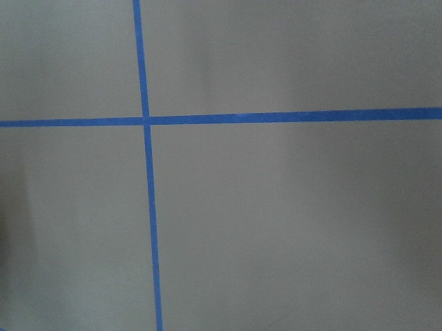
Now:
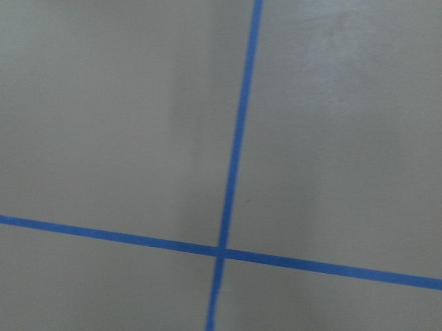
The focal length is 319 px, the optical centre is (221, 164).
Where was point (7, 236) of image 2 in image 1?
[239, 137]
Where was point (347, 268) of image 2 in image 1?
out of view
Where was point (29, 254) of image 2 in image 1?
[269, 153]
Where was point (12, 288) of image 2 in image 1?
[254, 192]
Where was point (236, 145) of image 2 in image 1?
out of view
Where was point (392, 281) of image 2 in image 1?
out of view
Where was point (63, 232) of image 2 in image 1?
[312, 121]
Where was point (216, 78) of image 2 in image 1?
out of view
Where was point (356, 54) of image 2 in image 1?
out of view
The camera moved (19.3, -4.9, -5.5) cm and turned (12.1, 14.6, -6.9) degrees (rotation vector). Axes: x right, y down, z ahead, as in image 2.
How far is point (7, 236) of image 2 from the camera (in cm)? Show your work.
In image 1: (239, 137)
Lens distortion: small
With the camera's turn undone = (239, 137) rotated by (-12.1, -14.6, 6.9) degrees = (156, 202)
Parallax in x = 156 − 7 = 149 px
Pixels from centre = 156 − 221 = -65 px
Depth = (focal length × move right − pixels from centre × move ahead) ÷ parallax = (319 × 19.3 − (-65) × (-5.5)) ÷ 149 = (6156.7 − 357.5) ÷ 149 = 5799.2 ÷ 149 = 38.9 cm
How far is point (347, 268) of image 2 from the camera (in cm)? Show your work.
In image 1: out of view, so can't triangulate
Estimated depth ≈ 31.4 cm
